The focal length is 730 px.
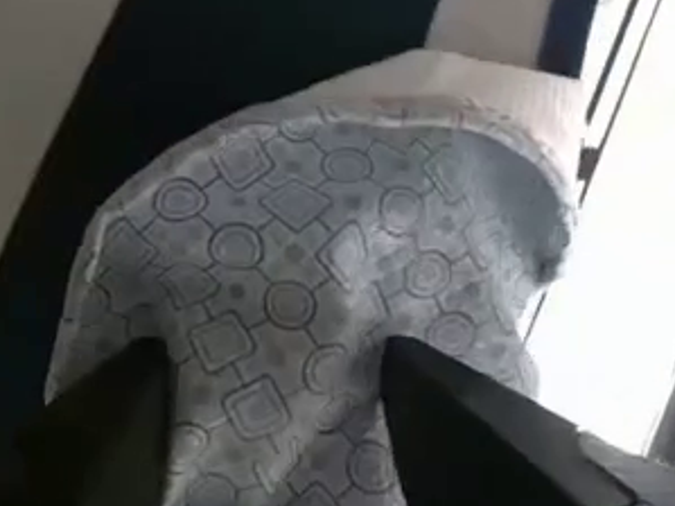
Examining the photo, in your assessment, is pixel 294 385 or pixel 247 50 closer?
pixel 294 385

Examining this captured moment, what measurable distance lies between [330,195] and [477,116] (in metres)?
0.024

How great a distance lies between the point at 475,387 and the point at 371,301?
23 mm

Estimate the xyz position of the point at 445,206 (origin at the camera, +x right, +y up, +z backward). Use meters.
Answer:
(0.015, 0.007, -0.112)

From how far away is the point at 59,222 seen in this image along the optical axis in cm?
15.1

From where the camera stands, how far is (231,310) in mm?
101

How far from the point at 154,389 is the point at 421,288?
0.042m

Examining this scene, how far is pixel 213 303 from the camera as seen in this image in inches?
3.99

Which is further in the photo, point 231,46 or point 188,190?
point 231,46

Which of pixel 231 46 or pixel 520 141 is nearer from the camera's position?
pixel 520 141

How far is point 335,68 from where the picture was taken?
0.558 feet

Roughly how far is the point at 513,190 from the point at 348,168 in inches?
1.03

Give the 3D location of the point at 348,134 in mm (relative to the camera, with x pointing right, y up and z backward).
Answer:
(1, 17, -108)

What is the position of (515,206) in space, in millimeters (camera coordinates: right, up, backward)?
(27, 7, -118)

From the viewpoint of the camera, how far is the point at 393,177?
0.357 ft

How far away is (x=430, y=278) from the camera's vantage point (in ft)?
0.364

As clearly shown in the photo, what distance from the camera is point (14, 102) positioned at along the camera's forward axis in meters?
0.154

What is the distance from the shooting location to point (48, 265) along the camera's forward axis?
0.149 metres

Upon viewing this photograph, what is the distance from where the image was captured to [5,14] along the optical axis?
0.157 m

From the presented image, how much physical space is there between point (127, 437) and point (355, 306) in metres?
0.039
